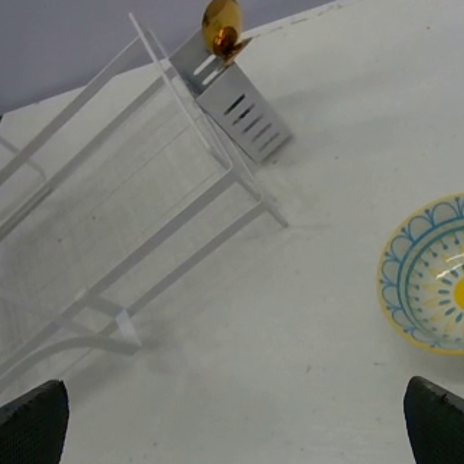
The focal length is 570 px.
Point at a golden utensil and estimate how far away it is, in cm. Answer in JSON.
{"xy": [222, 20], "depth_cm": 43.3}
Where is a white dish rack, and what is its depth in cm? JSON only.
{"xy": [141, 186], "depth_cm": 68.9}
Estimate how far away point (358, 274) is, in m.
0.494
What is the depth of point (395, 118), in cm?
53.0
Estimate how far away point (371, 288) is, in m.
0.483
